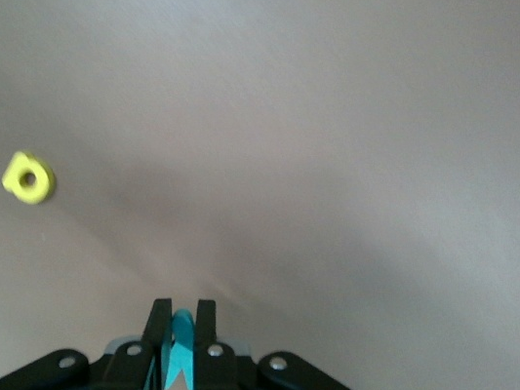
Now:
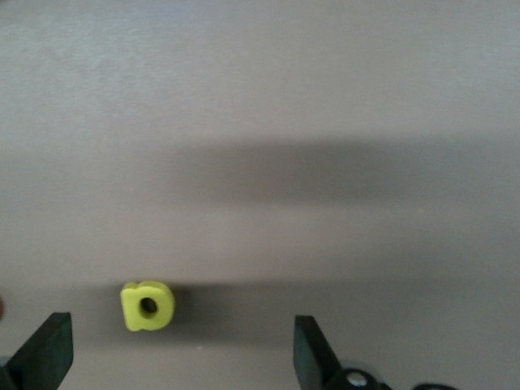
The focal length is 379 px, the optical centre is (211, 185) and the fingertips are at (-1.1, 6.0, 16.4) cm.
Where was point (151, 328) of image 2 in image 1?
[20, 197]
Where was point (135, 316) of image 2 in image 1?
[13, 178]
